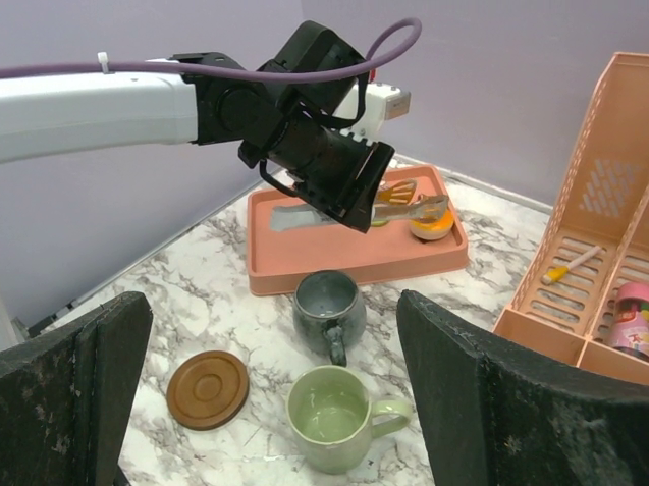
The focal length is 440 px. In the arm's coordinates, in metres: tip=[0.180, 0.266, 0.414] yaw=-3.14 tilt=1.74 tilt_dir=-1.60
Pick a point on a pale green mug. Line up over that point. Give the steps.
Pale green mug: at (333, 410)
Going straight down, the gripper lands: below the picture
Error right in the picture ≈ -0.002 m
Error up in the picture ≈ 0.164 m
Picture right, in the arm's axes = (cos(yaw), sin(yaw)) = (cos(-3.14), sin(-3.14)) = (-1.000, -0.002)
Picture up, in the arm's axes = (-sin(yaw), cos(yaw)) = (0.002, -1.000)
Move = error right * picture right + error up * picture up = -0.002 * (-1.000, -0.002) + 0.164 * (0.002, -1.000) = (0.002, -0.164) m
Target = tip + move = (0.180, 0.266) + (0.002, -0.164) = (0.182, 0.102) m
Length of the move = sqrt(0.002^2 + (-0.164)^2) = 0.164 m
Lined up before the move (within 0.02 m)? 0.164 >= 0.02, so no
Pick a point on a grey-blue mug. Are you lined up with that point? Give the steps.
Grey-blue mug: at (327, 297)
Going straight down, the gripper lands: below the picture
Error right in the picture ≈ 0.005 m
Error up in the picture ≈ 0.290 m
Picture right, in the arm's axes = (cos(yaw), sin(yaw)) = (cos(-3.14), sin(-3.14)) = (-1.000, -0.002)
Picture up, in the arm's axes = (-sin(yaw), cos(yaw)) = (0.002, -1.000)
Move = error right * picture right + error up * picture up = 0.005 * (-1.000, -0.002) + 0.290 * (0.002, -1.000) = (-0.004, -0.290) m
Target = tip + move = (0.180, 0.266) + (-0.004, -0.290) = (0.176, -0.024) m
Length of the move = sqrt((-0.004)^2 + (-0.290)^2) = 0.290 m
Lined up (within 0.02 m)? 0.290 >= 0.02, so no
